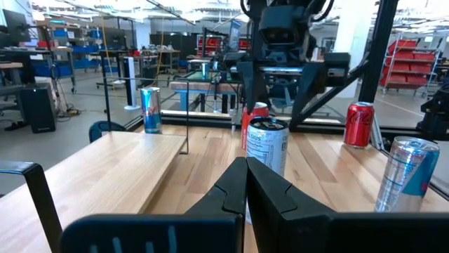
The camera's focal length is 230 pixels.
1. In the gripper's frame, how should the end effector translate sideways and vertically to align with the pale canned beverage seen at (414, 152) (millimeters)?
244 right, 78 down
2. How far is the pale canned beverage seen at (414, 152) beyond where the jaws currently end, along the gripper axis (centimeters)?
18.0
